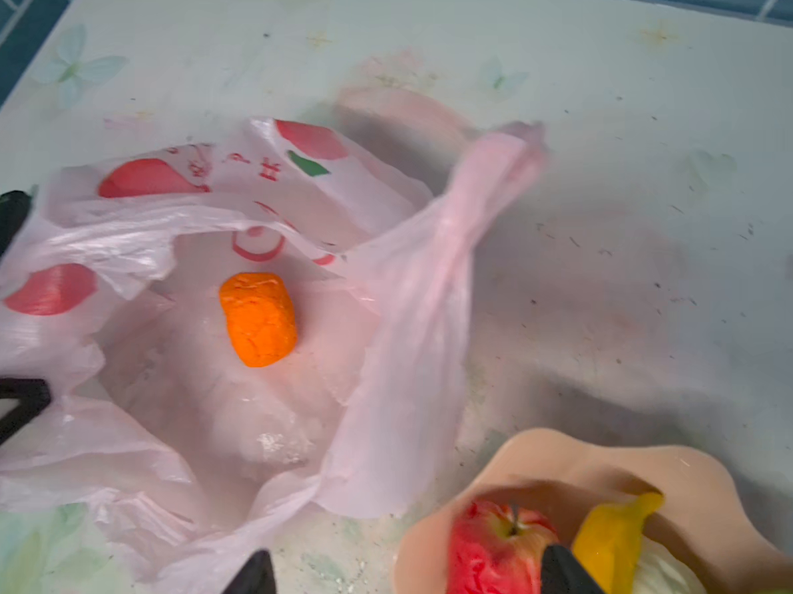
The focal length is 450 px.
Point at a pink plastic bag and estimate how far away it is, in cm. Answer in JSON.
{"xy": [193, 443], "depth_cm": 36.7}
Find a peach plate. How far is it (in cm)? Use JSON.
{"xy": [552, 473], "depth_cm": 28.8}
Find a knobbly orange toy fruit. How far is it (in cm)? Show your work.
Pixel: (255, 302)
Edge pixels: (248, 272), (272, 362)
Size in pixels = sqrt((272 - 248)**2 + (362 - 272)**2) = 93 px
Actual size ~ 6.7 cm
Distance = focal length * actual size / size in pixels = 450 * 6.7 / 93 = 32.4 cm
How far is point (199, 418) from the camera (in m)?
0.373
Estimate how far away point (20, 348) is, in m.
0.251
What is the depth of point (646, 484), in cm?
27.5
